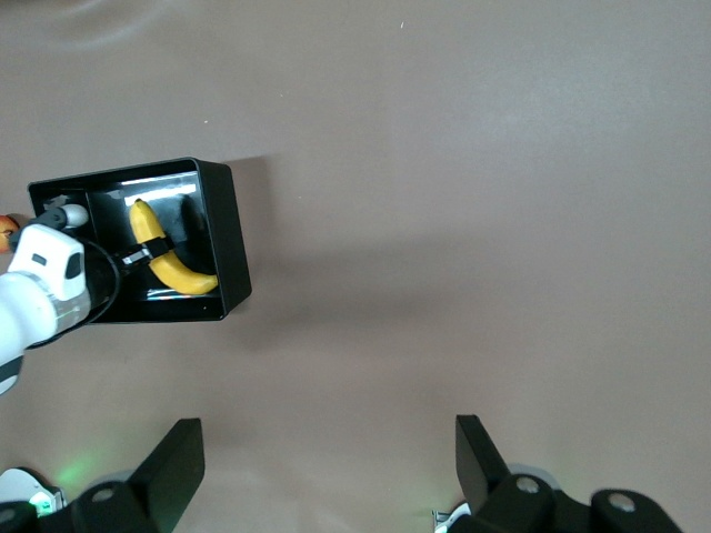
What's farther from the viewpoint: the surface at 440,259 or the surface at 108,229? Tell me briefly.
Probably the surface at 108,229.
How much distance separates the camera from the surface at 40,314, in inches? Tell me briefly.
The depth is 17.8 inches.
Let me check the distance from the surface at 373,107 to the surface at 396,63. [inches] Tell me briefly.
I'd say 2.5 inches.
